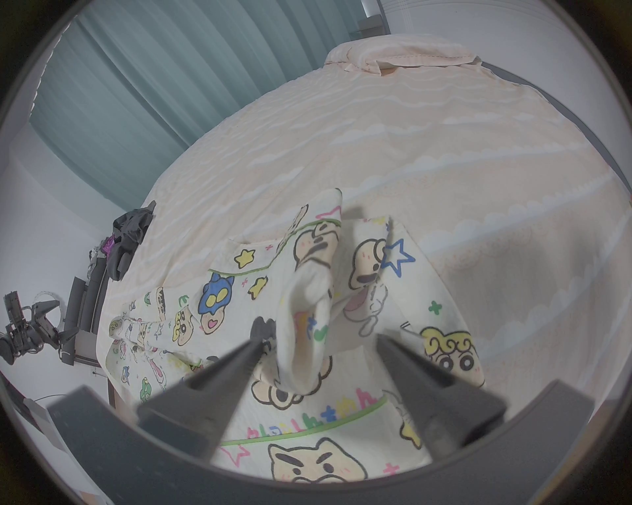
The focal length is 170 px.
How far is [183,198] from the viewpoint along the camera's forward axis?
372 millimetres

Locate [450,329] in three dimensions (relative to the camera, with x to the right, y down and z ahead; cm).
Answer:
(8.0, 4.6, 8.0)

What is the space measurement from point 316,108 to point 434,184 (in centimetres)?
31.5

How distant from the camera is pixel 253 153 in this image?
0.30 m

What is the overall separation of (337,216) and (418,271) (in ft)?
0.21

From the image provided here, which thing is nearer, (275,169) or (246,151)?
(275,169)

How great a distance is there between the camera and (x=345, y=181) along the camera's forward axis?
6.39 inches

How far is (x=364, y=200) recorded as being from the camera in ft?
0.48

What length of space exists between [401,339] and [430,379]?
35mm

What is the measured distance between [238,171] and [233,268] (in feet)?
0.73

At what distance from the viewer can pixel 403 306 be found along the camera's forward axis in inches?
3.84

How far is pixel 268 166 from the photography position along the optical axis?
0.24 meters

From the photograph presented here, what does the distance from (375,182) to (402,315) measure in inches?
4.64

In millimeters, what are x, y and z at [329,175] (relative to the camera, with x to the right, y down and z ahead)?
(14, -83, 174)

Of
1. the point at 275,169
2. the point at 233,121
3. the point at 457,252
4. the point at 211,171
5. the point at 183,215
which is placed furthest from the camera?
the point at 233,121

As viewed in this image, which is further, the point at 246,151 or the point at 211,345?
the point at 246,151

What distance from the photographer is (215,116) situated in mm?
1032

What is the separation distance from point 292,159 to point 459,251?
22.6cm

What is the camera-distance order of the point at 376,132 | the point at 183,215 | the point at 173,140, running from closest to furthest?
1. the point at 376,132
2. the point at 183,215
3. the point at 173,140

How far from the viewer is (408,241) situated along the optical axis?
11.4cm

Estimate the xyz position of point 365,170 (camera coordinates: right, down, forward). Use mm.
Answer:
(51, -83, 159)

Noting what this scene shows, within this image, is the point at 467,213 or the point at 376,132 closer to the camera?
the point at 467,213

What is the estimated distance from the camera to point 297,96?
1.375ft
